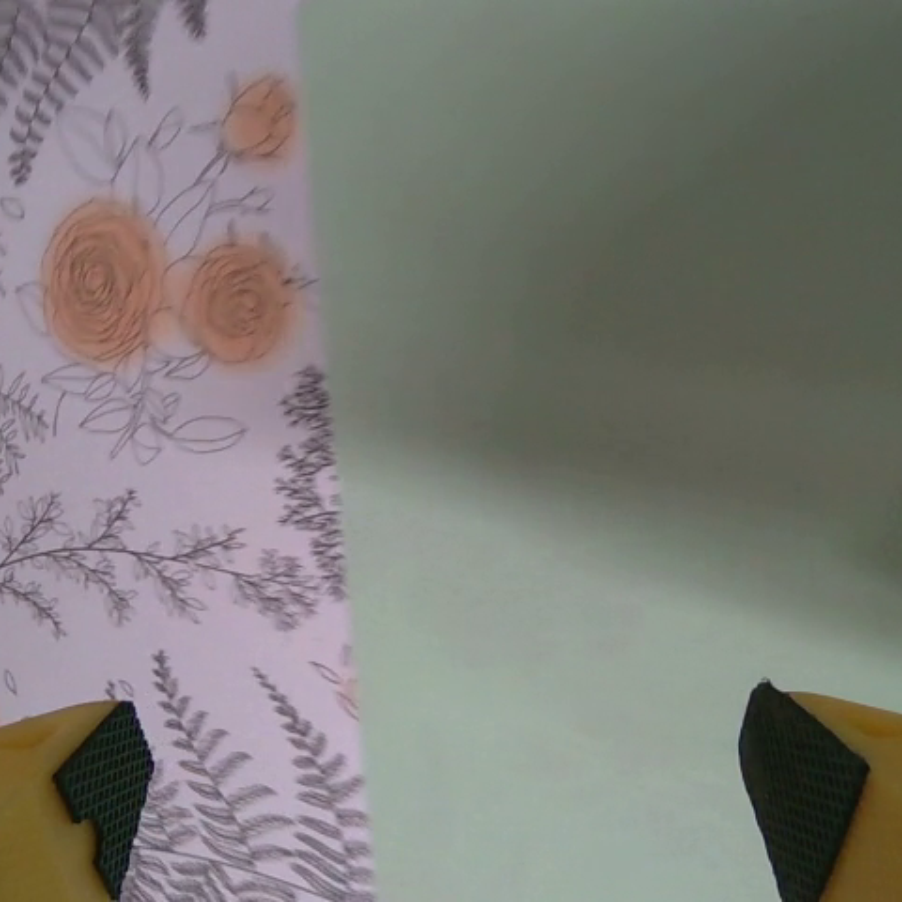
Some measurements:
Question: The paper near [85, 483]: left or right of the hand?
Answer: left

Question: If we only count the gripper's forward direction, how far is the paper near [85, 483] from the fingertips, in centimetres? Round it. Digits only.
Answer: 10

